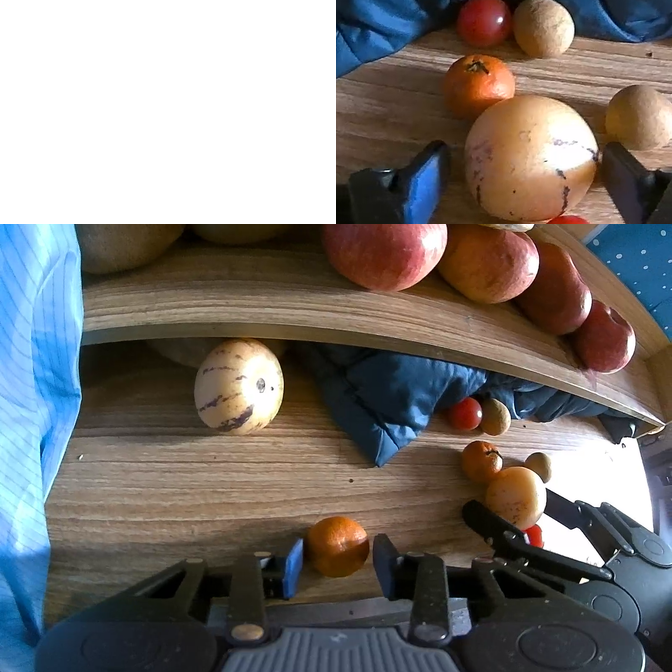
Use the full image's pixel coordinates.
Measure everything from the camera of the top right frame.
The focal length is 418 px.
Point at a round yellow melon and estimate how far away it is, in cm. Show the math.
Position in the image: (531, 155)
Opposite edges: (464, 146), (596, 172)
Apparent size = sqrt((596 - 464)^2 + (172 - 146)^2) = 135 px
True size: about 4.6 cm
Distance = focal length * true size / apparent size = 418 * 4.6 / 135 = 14.2 cm
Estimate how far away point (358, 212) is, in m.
0.07
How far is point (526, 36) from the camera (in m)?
0.18
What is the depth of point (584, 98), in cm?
18.3
